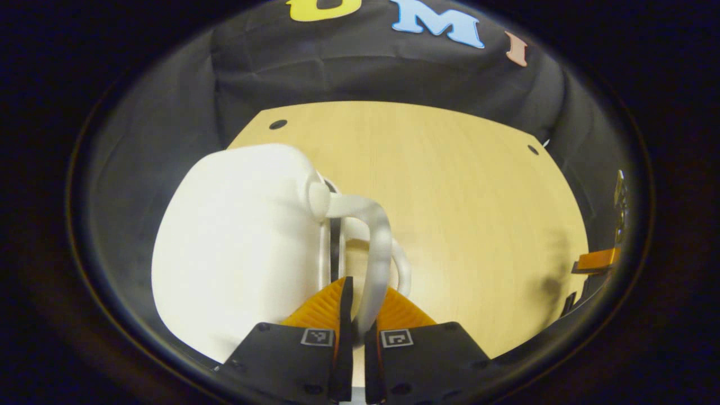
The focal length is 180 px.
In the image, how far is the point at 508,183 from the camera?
354 millimetres

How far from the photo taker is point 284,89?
624mm

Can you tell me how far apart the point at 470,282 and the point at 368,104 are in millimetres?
665

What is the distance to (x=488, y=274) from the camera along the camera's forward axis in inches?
9.66

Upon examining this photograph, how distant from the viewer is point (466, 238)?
28.9 centimetres

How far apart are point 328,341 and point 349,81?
0.86m

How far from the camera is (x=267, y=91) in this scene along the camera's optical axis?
63.2 cm

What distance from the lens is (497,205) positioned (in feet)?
1.06

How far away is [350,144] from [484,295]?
483mm

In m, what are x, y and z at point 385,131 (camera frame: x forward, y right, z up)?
(0.464, 0.069, 0.238)

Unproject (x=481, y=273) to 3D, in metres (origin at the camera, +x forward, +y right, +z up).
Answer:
(0.248, 0.218, -0.137)

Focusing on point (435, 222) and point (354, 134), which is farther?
point (354, 134)

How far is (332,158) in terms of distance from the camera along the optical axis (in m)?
0.41

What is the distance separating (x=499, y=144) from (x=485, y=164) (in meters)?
0.18

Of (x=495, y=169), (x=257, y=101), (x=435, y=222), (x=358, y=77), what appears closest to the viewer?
(x=435, y=222)

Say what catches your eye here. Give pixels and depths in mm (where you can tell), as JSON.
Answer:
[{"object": "wooden table", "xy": [461, 202], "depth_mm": 333}, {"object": "small white hard-shell suitcase", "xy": [235, 247]}]

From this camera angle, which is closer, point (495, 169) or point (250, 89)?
point (495, 169)

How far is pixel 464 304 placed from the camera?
0.22 meters
